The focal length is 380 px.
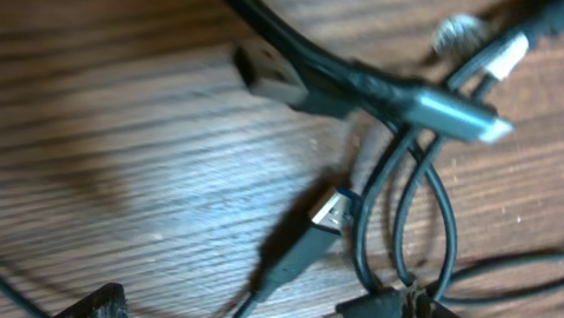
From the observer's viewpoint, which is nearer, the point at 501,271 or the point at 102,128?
the point at 102,128

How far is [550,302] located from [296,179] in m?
0.150

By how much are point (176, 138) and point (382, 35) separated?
5.8 cm

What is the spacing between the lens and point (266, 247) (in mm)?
124

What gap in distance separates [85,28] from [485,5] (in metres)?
0.095

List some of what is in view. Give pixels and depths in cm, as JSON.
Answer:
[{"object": "silver USB plug", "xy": [329, 213], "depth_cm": 11.6}]

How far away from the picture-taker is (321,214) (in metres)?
0.115

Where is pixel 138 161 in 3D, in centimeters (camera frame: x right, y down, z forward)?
(-3.8, 0.1, 9.9)

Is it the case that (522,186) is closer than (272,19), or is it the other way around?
(272,19)

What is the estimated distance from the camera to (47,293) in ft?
0.379

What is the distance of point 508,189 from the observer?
0.439ft

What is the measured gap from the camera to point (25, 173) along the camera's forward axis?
0.094 metres

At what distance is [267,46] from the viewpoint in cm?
8.8

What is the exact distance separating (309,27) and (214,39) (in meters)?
0.023

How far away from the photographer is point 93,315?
0.258 ft

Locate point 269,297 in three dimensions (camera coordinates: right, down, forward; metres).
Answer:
(-0.005, 0.050, 0.137)

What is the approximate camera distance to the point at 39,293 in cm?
11.5

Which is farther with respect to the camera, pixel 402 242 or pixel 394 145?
pixel 402 242
